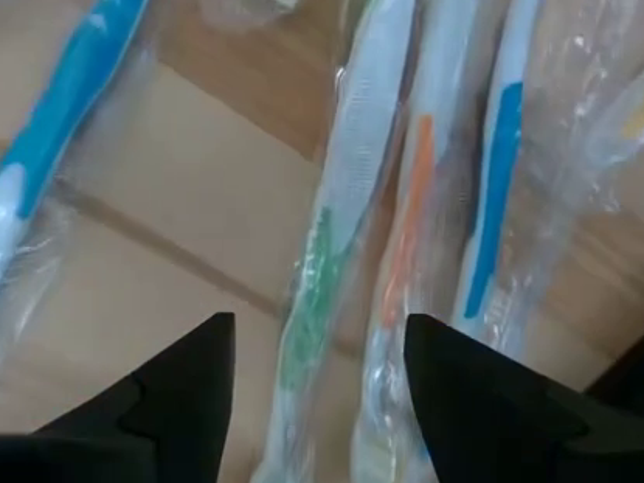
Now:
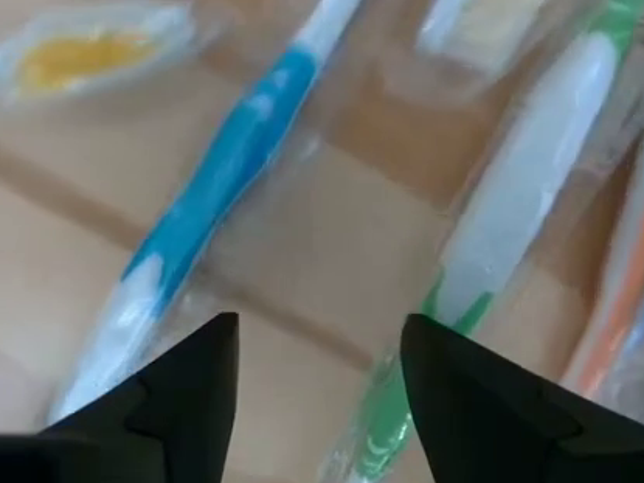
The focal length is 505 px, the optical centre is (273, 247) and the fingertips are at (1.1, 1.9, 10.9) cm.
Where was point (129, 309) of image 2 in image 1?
out of view
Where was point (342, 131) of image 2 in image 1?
[170, 50]
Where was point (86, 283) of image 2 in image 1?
out of view
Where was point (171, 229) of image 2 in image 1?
[29, 140]
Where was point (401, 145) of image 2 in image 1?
[223, 66]
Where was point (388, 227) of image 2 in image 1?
[221, 142]
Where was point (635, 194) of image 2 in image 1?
[412, 118]
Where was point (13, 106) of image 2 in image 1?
out of view
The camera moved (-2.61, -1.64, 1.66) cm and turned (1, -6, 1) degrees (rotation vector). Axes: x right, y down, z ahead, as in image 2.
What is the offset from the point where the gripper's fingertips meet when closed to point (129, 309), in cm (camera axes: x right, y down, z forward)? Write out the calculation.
Match in image 1: out of view, so can't triangulate
Depth by eye ≈ 10.9 cm
Right of the camera = (x − centre x) × depth ÷ focal length = (129 − 273) × 10.9 ÷ 505 = -3.1 cm
Down from the camera = (y − centre y) × depth ÷ focal length = (309 − 247) × 10.9 ÷ 505 = 1.3 cm
From the fingertips = (right, down, depth) − fingertips = (-3.1, 1.3, 10.9) − (1.1, 1.9, 10.9) = (-4.2, -0.6, 0.0) cm
Between the fingers? maybe
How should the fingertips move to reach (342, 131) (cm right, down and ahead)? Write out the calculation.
Match in image 1: (170, 50)
Lens distortion: small
With the camera's turn undone = (170, 50) rotated by (-1, 6, -1) degrees = (221, 64)
Parallax in x = 221 − 342 = -121 px
Pixels from centre = 221 − 273 = -52 px
Depth = (focal length × move right − pixels from centre × move ahead) ÷ parallax = (505 × (-2.61) − (-52) × 1.66) ÷ (-121) = (-1318.05 − (-86.32)) ÷ (-121) = -1231.73 ÷ (-121) = 10.2 cm
Right of the camera = (x − centre x) × depth ÷ focal length = (342 − 273) × 10.2 ÷ 505 = 1.4 cm
Down from the camera = (y − centre y) × depth ÷ focal length = (131 − 247) × 10.2 ÷ 505 = -2.3 cm
From the fingertips = (right, down, depth) − fingertips = (1.4, -2.3, 10.2) − (1.1, 1.9, 10.9) = (0.3, -4.2, -0.7) cm
Between the fingers? no
